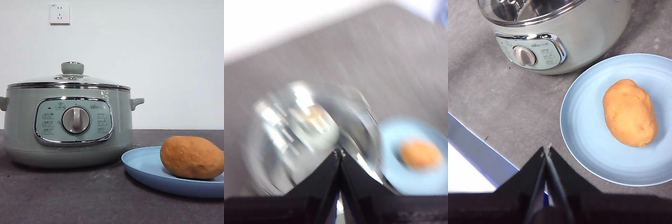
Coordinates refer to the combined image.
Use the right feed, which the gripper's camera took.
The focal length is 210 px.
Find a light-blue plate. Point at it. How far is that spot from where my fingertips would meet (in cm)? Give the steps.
Where the fingertips would meet: at (546, 152), depth: about 13.4 cm
Light-blue plate: at (584, 125), depth: about 33.2 cm
Ahead = object depth - fingertip depth = 33.2 - 13.4 = 19.8 cm
Right of the fingertips: about 6.1 cm
Down from the fingertips: about -0.3 cm
Total distance = sqrt(ahead^2 + right^2 + down^2) = sqrt(19.8^2 + 6.1^2 + (-0.3)^2) = 20.7 cm
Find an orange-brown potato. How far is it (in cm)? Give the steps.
Pixel: (629, 113)
Opposite edges: (621, 79), (636, 146)
Apparent size = sqrt((636 - 621)^2 + (146 - 79)^2) = 69 px
Real size: about 9.2 cm
Depth = focal length * real size / apparent size = 210 * 9.2 / 69 = 28.0 cm
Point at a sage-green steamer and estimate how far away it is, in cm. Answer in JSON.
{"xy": [580, 37], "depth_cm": 30.5}
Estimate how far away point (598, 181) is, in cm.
29.3
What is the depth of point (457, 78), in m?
0.504
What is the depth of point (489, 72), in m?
0.472
